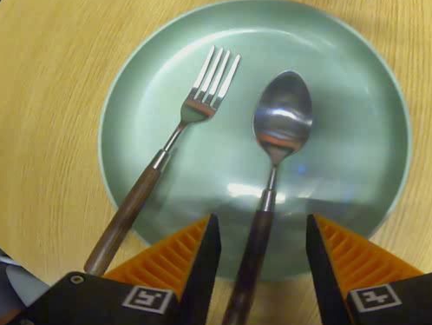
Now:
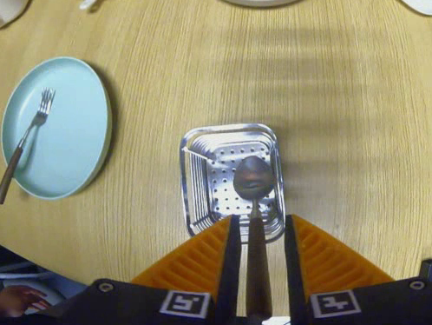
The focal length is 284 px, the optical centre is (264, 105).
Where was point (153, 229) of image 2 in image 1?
hidden
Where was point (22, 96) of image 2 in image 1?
[156, 55]
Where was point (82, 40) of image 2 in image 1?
out of view
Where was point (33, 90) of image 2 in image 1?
[182, 49]
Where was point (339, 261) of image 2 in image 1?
on the gripper
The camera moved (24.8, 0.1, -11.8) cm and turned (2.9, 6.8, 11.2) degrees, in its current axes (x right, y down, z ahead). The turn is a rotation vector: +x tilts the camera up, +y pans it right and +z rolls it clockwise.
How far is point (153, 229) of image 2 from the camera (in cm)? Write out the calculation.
Match in image 1: hidden, so can't triangulate
Depth by eye ≈ 27.9 cm
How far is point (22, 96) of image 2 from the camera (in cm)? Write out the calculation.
Match in image 1: (156, 55)
Lens distortion: too large to triangulate
Depth by eye ≈ 30.9 cm
